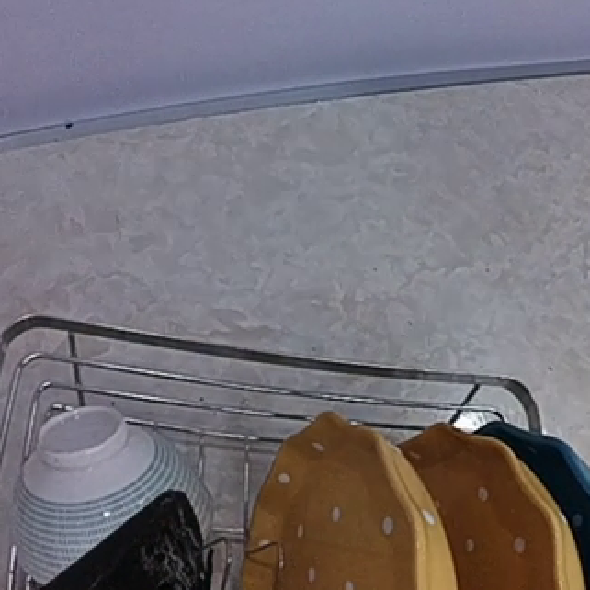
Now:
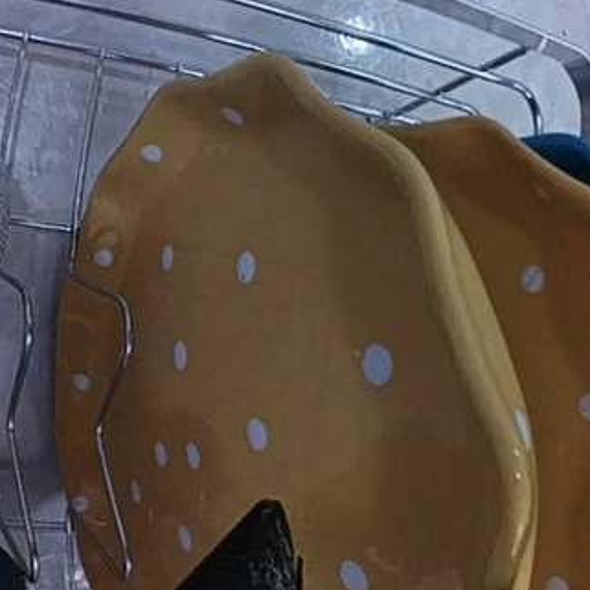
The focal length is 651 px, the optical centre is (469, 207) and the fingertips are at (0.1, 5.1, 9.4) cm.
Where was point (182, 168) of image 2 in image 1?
[300, 483]
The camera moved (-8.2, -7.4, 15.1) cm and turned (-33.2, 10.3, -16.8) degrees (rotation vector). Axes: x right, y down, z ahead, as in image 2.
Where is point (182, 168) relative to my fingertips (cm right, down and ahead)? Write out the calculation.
Same point in image 1: (300, 483)
Lens distortion: too large to triangulate
Estimated depth ≈ 16.8 cm
Right of the camera ≈ -7.9 cm
Down from the camera ≈ -1.1 cm
Offset = (right, down, depth) - fingertips = (-7.9, -1.1, 16.8) - (0.1, 5.1, 9.4) = (-8.0, -6.2, 7.4) cm
Between the fingers? no
